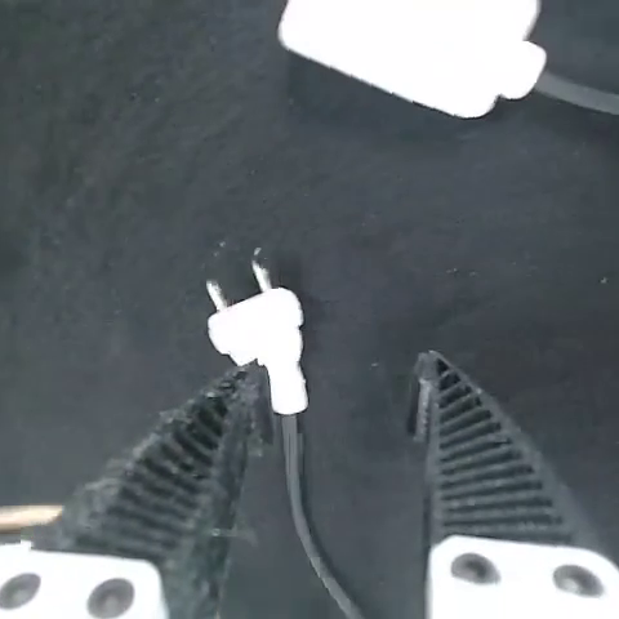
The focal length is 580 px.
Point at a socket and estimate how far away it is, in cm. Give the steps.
Pixel: (413, 44)
Edge pixels: (311, 59), (546, 59)
Size in the image = 546 − 311 = 235 px
True size ≈ 5.3 cm
Depth = focal length × true size / size in the image = 580 × 5.3 / 235 = 13.1 cm
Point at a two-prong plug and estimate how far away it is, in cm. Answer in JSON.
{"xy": [259, 329], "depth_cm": 15.7}
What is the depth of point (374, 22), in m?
0.123
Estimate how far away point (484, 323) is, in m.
0.170
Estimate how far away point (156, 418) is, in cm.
18.2
